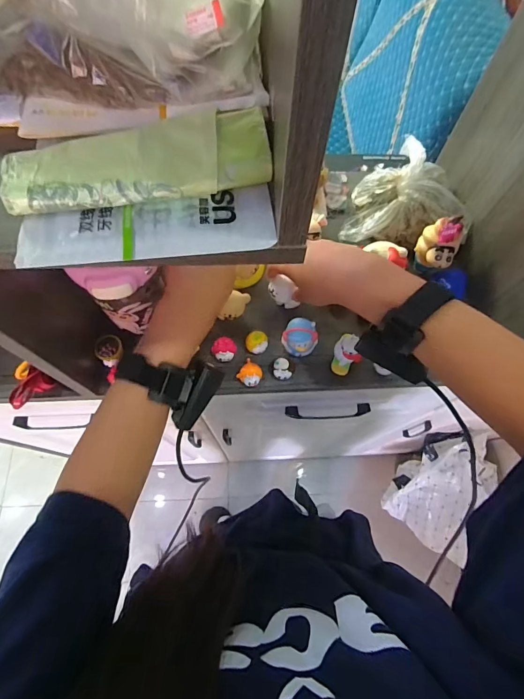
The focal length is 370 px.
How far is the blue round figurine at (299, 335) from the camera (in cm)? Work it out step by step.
Edge pixels: (299, 317), (299, 357)
Actual span ≈ 4.9 cm
Span in the image = 357 − 317 = 40 px
Distance from the camera = focal length × actual span ÷ span in the image = 370 × 4.9 ÷ 40 = 45.3 cm
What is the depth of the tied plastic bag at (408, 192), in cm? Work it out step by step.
Edge pixels: (343, 242), (437, 165)
Actual span ≈ 16.8 cm
Span in the image = √((437 − 343)² + (242 − 165)²) = 122 px
Distance from the camera = focal length × actual span ÷ span in the image = 370 × 16.8 ÷ 122 = 51.0 cm
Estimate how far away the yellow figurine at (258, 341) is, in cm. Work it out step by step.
Edge pixels: (256, 330), (256, 355)
Actual span ≈ 3.0 cm
Span in the image = 355 − 330 = 25 px
Distance from the camera = focal length × actual span ÷ span in the image = 370 × 3.0 ÷ 25 = 44.4 cm
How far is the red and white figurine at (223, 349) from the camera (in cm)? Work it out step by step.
Edge pixels: (210, 349), (237, 349)
Actual span ≈ 3.2 cm
Span in the image = 237 − 210 = 27 px
Distance from the camera = focal length × actual span ÷ span in the image = 370 × 3.2 ÷ 27 = 43.9 cm
